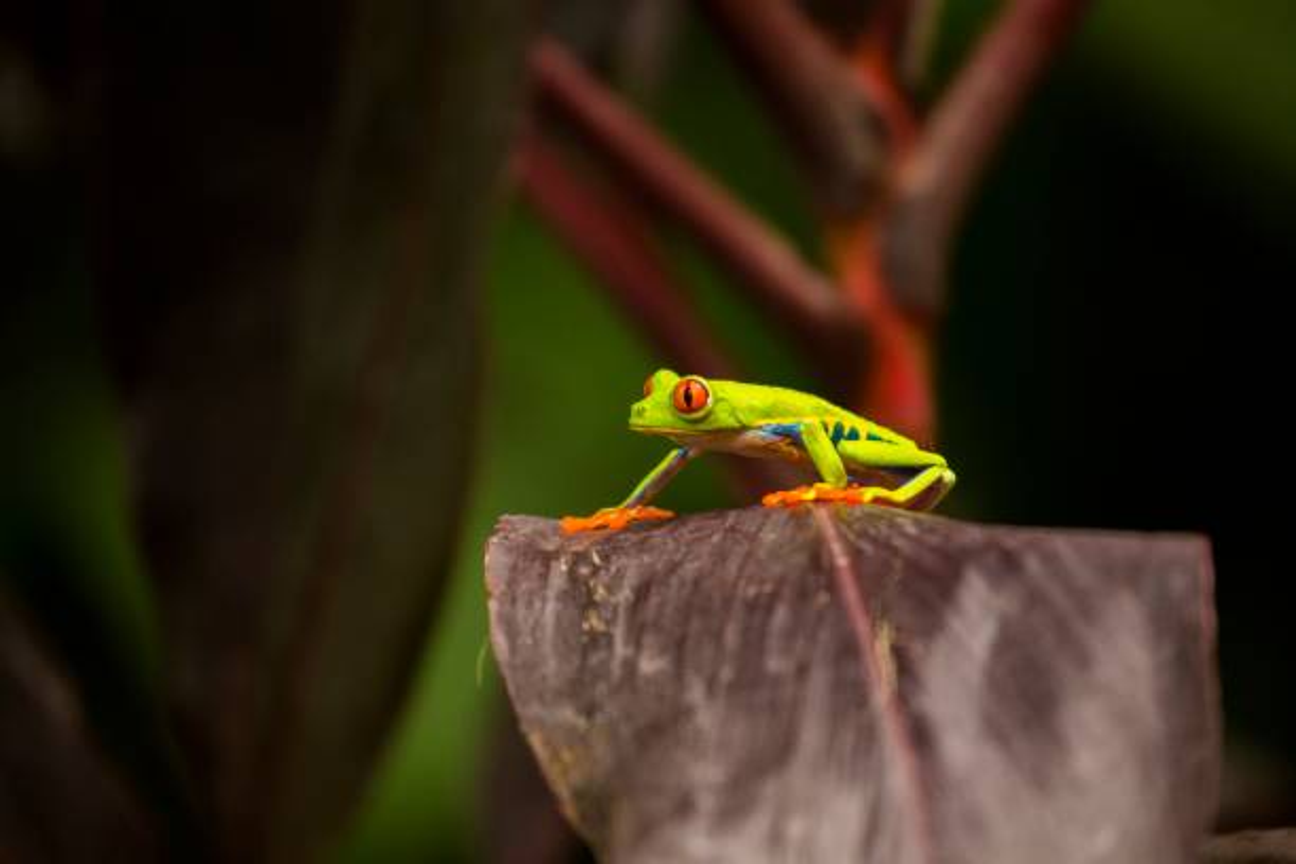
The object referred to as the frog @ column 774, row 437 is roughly 5 cm long.
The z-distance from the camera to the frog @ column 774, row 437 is 37 cm.
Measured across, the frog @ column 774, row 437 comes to 2 cm.
